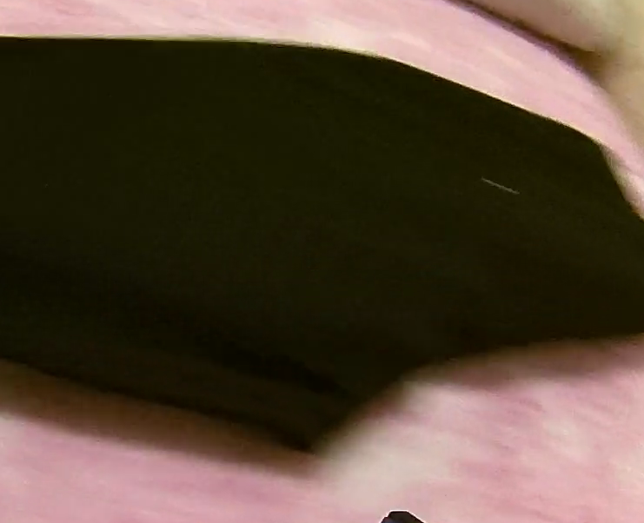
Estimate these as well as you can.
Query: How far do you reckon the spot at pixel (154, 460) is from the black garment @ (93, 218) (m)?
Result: 0.106 m
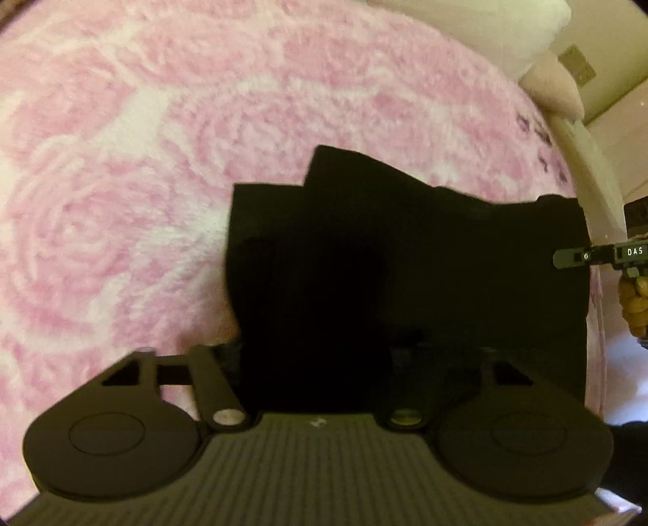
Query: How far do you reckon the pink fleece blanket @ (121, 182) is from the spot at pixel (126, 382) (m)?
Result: 0.134 m
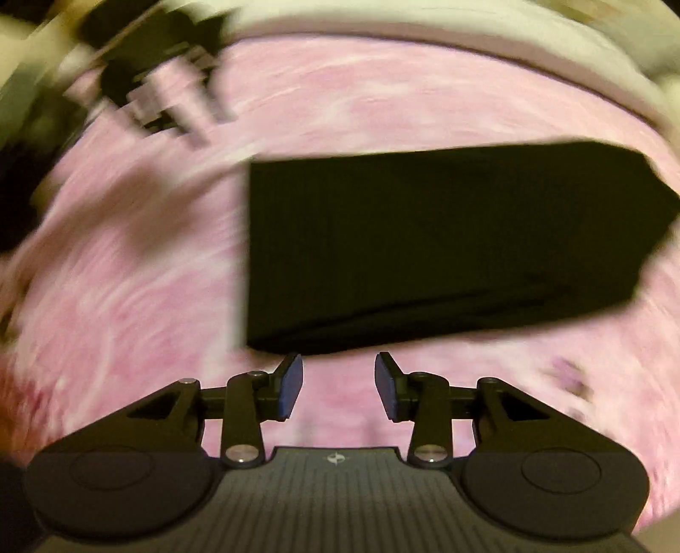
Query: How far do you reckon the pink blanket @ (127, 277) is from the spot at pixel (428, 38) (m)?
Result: 0.803 m
